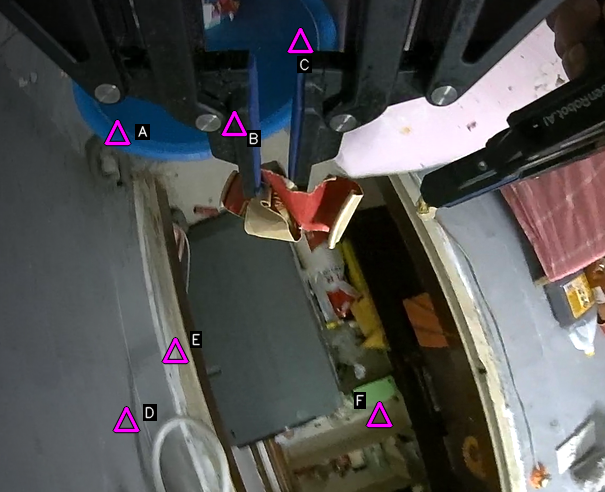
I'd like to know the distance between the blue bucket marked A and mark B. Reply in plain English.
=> About 30.8 cm apart.
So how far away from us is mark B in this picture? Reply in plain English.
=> Depth: 8.0 cm.
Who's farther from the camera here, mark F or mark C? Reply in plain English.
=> It's mark F.
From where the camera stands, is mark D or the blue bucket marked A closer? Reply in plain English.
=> The blue bucket marked A, it seems.
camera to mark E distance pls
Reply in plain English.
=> About 71.2 cm.
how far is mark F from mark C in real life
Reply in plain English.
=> Around 198.4 cm, point to point.
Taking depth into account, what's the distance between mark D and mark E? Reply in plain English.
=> Approximately 21.4 cm.
